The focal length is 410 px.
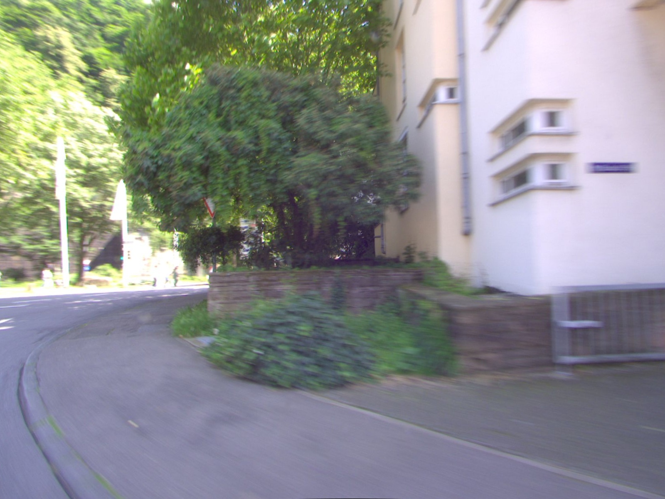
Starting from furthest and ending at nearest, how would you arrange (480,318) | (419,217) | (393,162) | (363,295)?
(419,217) > (363,295) > (393,162) > (480,318)

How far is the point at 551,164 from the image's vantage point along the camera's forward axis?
5911 millimetres

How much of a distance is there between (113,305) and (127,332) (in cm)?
697

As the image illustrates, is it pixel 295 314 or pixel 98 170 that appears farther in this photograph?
pixel 98 170

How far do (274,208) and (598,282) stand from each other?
6619 mm

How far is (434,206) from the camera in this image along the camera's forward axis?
28.0 ft

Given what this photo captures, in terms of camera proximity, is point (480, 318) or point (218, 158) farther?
point (218, 158)

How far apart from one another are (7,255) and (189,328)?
75752 mm

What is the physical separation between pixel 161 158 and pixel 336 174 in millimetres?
3217

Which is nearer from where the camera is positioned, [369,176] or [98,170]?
[369,176]

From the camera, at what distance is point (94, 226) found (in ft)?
145

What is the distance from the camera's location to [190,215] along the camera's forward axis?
25.5 feet

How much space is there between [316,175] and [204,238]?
4286 millimetres

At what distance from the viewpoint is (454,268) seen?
8.13m

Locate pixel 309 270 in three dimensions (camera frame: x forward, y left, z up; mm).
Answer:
(9041, 501, -443)

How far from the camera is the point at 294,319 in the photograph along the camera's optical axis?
460 cm

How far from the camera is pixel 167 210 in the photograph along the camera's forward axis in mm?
7747

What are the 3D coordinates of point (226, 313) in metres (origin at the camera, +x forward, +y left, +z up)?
(7.68, 1.96, -1.15)

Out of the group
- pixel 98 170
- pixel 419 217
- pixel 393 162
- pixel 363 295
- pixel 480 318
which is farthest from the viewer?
pixel 98 170

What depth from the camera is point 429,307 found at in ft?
18.6

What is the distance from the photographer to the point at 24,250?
217ft

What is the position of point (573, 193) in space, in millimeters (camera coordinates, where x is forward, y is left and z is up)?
(5724, -3457, 763)

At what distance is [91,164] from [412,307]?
42393mm
